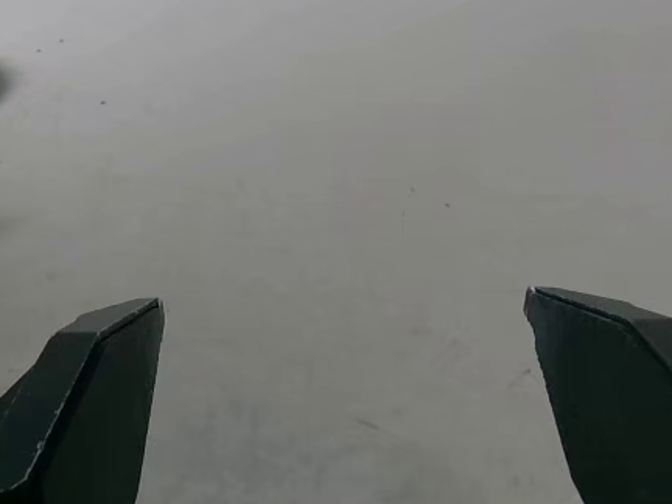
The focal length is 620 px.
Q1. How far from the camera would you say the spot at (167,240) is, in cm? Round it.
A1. About 22 cm.

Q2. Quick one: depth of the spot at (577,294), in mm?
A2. About 97 mm.

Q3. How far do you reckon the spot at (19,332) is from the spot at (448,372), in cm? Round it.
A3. I get 13 cm.

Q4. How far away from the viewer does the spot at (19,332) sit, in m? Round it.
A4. Approximately 0.18 m.

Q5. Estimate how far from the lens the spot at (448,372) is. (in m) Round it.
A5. Depth: 0.18 m.

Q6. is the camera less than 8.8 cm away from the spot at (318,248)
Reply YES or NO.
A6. NO.

